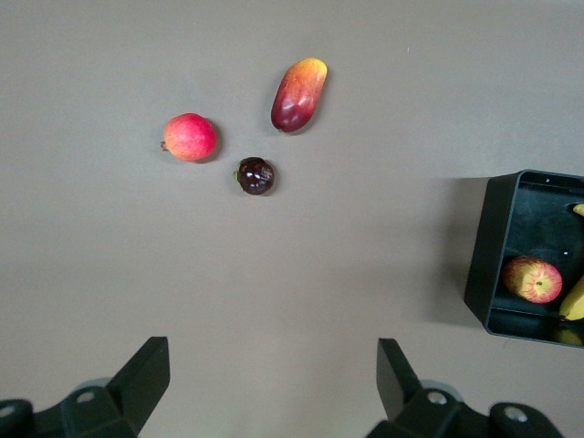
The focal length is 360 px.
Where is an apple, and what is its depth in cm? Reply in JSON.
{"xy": [530, 277], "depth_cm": 53.4}
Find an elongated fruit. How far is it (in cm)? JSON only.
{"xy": [297, 99], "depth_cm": 52.7}
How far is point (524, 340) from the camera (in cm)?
61.8
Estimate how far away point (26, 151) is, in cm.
62.0
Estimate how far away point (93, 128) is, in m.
0.608
